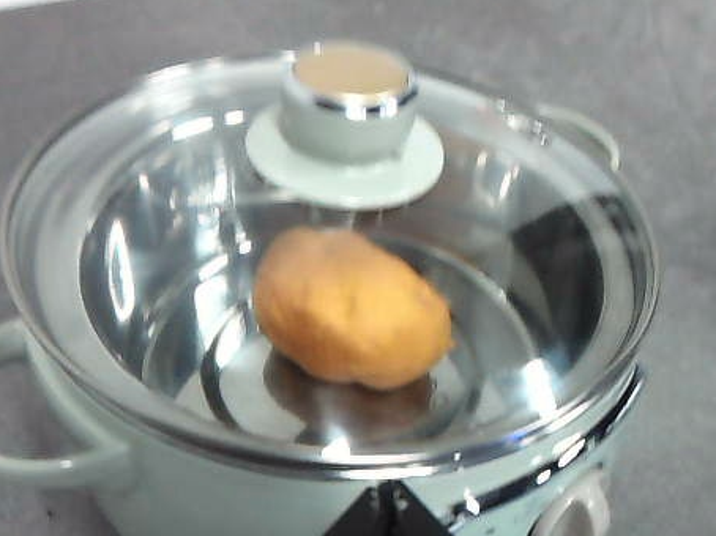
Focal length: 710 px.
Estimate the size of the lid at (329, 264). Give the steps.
Physical span ≈ 23.3 cm
Endpoints: (20, 306), (644, 222)
Span in pixels = √((644 - 20)² + (306 - 222)²) = 630 px
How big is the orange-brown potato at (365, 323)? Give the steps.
Physical span ≈ 9.5 cm
Endpoints: (268, 250), (426, 370)
Span in pixels = √((426 - 268)² + (370 - 250)²) = 198 px
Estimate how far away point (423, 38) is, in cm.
66.5
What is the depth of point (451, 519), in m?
0.212
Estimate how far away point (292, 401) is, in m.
0.345
